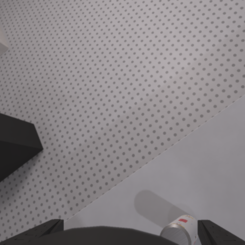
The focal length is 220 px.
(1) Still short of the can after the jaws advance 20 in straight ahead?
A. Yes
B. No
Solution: B.
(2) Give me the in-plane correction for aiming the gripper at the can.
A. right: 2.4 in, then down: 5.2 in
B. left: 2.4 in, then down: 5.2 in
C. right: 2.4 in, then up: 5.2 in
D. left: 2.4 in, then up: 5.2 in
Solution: A.
